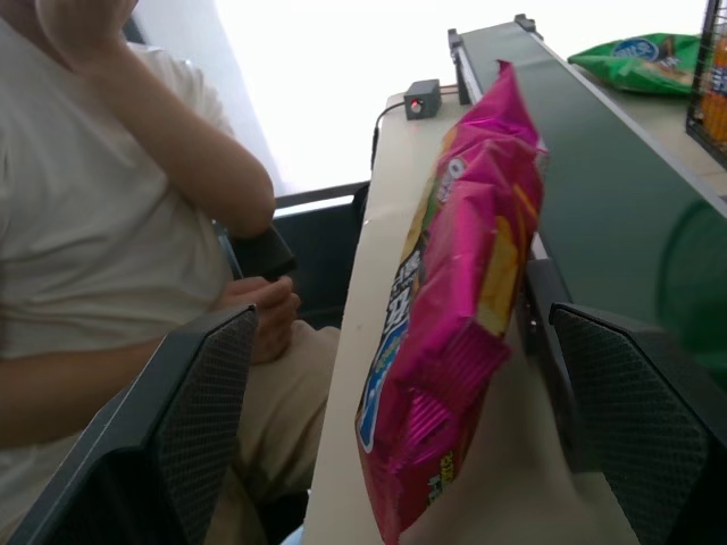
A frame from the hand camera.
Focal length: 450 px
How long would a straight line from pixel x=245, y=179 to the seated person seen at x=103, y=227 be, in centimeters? ~16.9 cm
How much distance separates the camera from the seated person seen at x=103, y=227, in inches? Depth: 18.3 in.
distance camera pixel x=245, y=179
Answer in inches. It's roughly 21.7 in from the lens.
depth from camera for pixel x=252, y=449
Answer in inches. I'd say 21.1 in.
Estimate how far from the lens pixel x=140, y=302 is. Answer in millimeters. It's 519 mm away.
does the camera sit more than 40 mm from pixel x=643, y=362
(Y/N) Y
